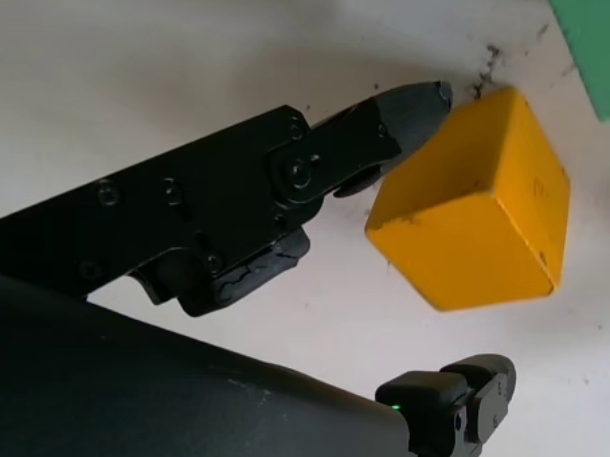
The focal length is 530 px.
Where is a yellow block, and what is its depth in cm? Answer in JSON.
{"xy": [468, 218], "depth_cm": 14.9}
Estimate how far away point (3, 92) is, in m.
0.25
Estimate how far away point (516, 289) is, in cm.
16.6
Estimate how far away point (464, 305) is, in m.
0.18
